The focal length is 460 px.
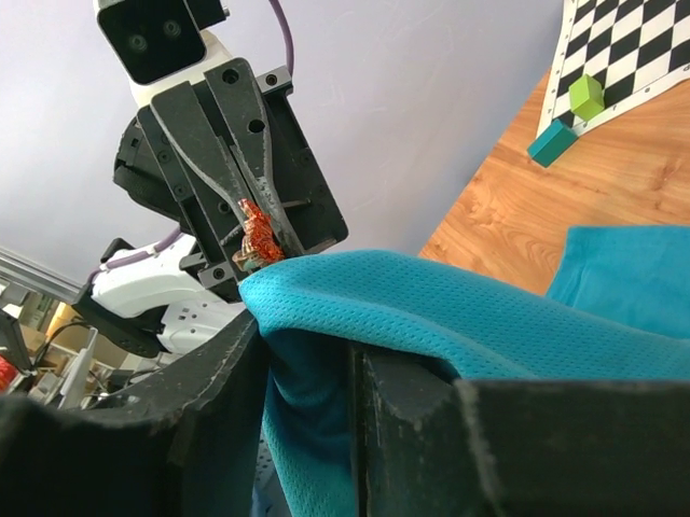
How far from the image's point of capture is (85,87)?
2.137 feet

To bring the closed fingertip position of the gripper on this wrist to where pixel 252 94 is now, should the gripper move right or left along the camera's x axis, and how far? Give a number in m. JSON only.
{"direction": "left", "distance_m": 0.030}

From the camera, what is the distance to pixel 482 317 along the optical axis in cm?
11.0

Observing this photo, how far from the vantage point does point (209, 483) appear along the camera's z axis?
7.6 cm

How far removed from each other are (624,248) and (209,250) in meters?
0.364

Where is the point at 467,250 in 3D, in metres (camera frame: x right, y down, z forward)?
(0.169, -0.011, 0.650)

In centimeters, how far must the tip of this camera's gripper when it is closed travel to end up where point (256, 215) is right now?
4.0

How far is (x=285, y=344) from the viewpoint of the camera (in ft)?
0.390

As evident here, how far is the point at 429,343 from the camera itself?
97 mm

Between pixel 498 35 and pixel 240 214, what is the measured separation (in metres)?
0.703

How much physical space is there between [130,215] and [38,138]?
17.1cm

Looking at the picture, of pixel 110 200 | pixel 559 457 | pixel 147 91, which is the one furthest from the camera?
pixel 110 200

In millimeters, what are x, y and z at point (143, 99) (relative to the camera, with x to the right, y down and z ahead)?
(-105, -83, 235)

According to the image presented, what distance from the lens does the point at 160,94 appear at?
21.2cm

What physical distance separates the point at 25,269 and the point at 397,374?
83.2 cm

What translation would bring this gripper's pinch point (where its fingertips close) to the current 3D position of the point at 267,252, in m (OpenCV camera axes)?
(-0.013, -0.019, 0.002)

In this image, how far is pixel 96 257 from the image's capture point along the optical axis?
0.747 m

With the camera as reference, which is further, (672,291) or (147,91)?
(672,291)

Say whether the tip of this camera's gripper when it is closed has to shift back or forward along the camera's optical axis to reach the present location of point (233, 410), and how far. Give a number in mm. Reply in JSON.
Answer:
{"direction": "back", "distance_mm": 55}

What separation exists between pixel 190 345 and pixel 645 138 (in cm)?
52.8

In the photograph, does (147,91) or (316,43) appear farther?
(316,43)

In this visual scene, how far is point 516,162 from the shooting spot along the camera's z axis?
64.6cm

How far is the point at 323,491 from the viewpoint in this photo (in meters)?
0.127

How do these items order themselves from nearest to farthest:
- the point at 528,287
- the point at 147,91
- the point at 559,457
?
the point at 559,457
the point at 147,91
the point at 528,287

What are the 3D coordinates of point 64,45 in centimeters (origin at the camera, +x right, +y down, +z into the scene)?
(-39.6, -30.0, 62.7)

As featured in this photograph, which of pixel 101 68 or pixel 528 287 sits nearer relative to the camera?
pixel 528 287

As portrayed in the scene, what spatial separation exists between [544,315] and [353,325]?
46 mm
